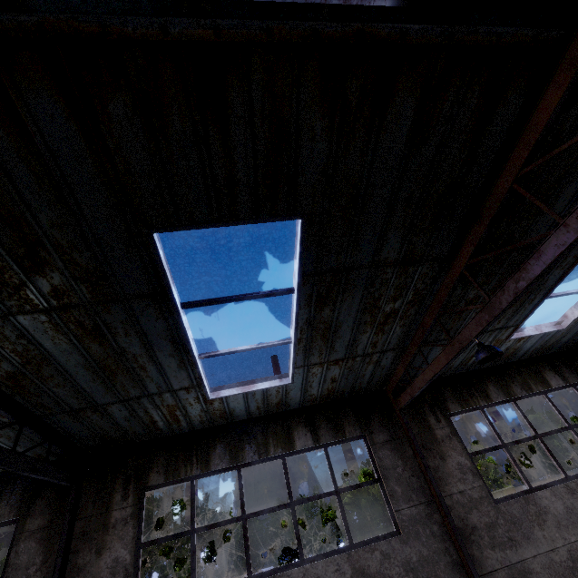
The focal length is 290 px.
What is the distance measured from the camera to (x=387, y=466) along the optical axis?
7.21 meters

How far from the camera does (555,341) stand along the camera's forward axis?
29.4 feet

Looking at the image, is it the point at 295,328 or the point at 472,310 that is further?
the point at 472,310

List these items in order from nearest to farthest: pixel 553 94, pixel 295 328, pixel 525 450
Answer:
pixel 553 94 → pixel 295 328 → pixel 525 450

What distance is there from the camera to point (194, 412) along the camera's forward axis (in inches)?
271

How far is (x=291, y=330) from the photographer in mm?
5758

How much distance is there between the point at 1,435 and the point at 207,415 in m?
3.94

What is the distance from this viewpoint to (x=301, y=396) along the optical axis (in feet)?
24.8

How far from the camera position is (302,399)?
7732 mm

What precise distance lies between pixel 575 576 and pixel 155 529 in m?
22.6

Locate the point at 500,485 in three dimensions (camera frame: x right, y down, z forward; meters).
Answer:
(25.70, 24.02, 35.41)

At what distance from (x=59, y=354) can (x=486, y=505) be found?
9.45 metres

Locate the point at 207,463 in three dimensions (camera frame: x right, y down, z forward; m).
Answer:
(-1.99, 4.25, 7.06)

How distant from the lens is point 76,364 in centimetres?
483

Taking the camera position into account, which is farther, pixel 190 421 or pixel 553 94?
pixel 190 421

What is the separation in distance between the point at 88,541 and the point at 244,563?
22.1 meters

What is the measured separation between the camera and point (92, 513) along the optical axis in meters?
6.34

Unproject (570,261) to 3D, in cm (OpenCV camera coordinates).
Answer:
(587, -56, 608)

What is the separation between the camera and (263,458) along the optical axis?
7.24 metres

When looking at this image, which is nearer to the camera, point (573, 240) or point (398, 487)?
point (573, 240)

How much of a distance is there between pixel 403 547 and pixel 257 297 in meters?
6.35

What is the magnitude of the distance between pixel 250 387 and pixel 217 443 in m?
1.97

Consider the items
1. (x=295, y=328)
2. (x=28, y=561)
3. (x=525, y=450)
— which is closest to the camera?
(x=295, y=328)
